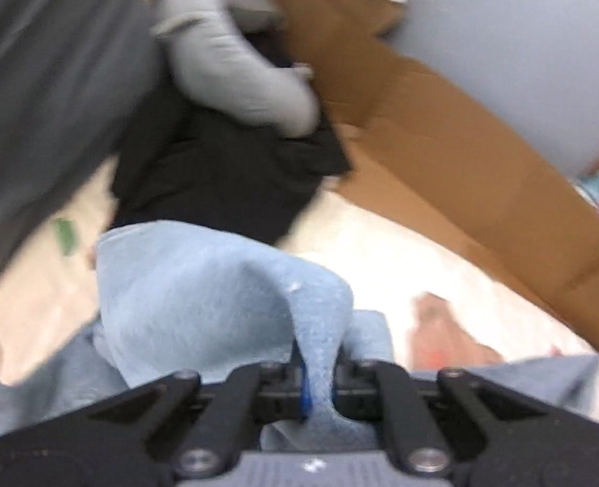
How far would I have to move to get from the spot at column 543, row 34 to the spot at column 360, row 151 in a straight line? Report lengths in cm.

About 40.2cm.

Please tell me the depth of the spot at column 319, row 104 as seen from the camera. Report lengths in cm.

About 66.1cm.

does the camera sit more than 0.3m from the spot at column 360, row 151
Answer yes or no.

Yes.

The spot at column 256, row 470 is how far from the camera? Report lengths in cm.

About 5.7cm.

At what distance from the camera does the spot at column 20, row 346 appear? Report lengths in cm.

About 35.0cm.

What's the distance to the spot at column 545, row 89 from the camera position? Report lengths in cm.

About 48.9cm.

